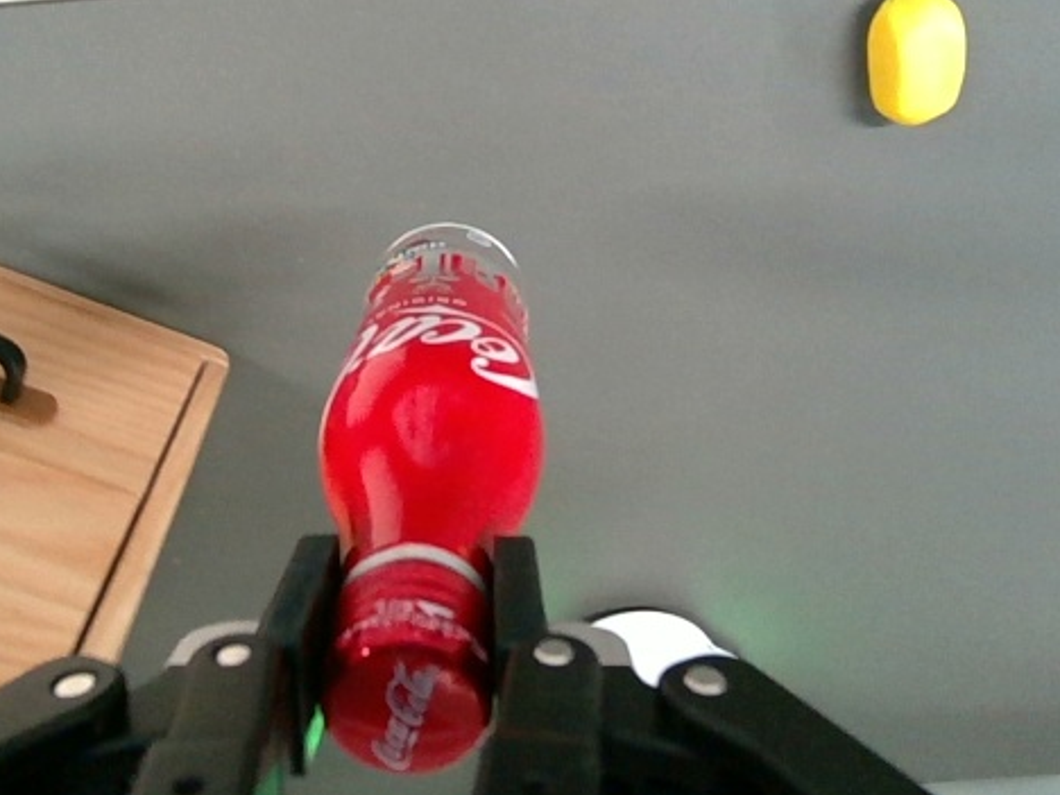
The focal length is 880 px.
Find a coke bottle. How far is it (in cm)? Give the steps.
Pixel: (429, 422)
Endpoints: (327, 499), (533, 499)
Apparent size = 533 - 327 = 206 px
True size ~ 4.3 cm
Distance = focal length * true size / apparent size = 880 * 4.3 / 206 = 18.4 cm
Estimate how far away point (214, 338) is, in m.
0.593
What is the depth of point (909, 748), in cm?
83.2
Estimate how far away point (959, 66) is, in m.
0.502
